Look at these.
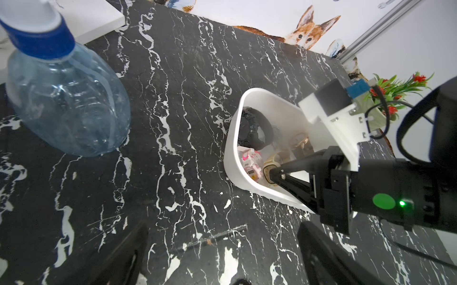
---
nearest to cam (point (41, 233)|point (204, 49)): Point (41, 233).
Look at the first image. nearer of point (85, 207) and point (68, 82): Point (68, 82).
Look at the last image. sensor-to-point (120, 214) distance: 7.3 in.
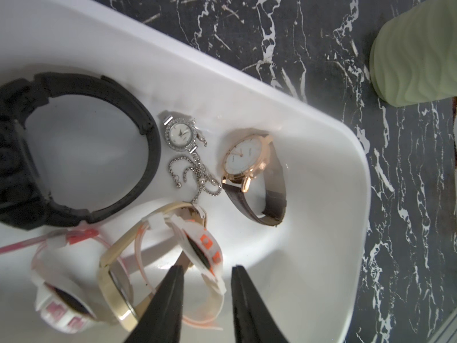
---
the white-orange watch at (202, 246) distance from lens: 4.3 in.
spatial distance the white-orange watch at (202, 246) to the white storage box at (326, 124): 4.0 in.
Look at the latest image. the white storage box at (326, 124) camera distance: 4.9 in.
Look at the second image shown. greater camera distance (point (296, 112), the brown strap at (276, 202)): The brown strap at (276, 202).
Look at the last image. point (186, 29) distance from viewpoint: 5.6 in.
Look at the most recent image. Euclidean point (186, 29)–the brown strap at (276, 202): 5.9 in.
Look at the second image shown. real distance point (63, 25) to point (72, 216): 3.5 in.
